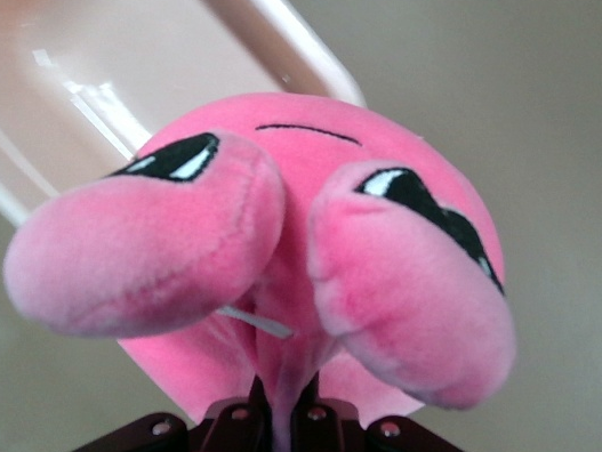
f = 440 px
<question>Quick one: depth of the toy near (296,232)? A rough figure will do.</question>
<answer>Approximately 14 cm.</answer>
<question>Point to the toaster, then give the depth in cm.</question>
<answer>No toaster visible.</answer>
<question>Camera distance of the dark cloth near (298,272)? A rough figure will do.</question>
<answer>Dark cloth not found.</answer>
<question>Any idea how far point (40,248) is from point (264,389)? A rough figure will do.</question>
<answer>Approximately 7 cm.</answer>
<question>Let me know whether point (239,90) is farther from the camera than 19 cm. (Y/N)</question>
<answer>Y.</answer>
